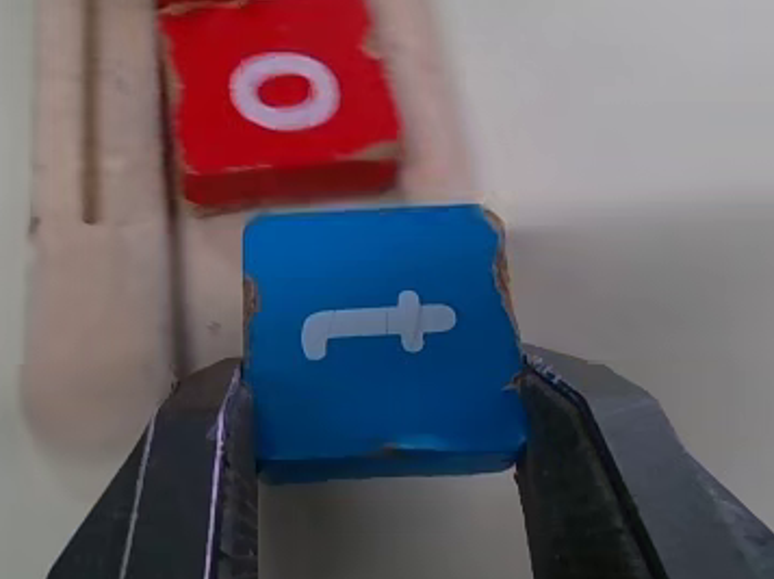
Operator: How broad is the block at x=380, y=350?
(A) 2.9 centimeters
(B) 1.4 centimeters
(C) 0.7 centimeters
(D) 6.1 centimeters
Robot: A
